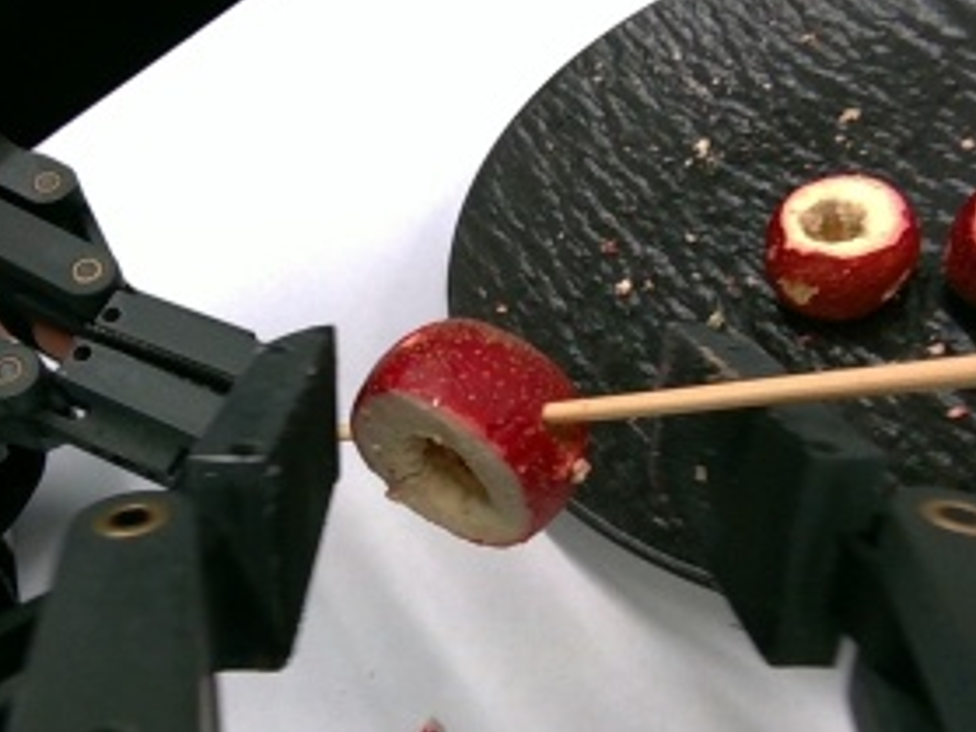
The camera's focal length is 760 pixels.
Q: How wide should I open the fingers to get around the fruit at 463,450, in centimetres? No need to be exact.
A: Best guess: 3 cm.
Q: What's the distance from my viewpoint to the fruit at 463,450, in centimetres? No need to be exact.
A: The camera is 9 cm from the fruit at 463,450.
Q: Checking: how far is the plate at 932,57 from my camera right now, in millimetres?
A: The plate at 932,57 sits about 199 mm away.
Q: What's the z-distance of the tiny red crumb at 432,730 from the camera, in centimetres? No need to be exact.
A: That's 16 cm.
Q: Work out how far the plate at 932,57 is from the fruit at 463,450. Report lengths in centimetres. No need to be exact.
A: About 19 cm, straight-line.
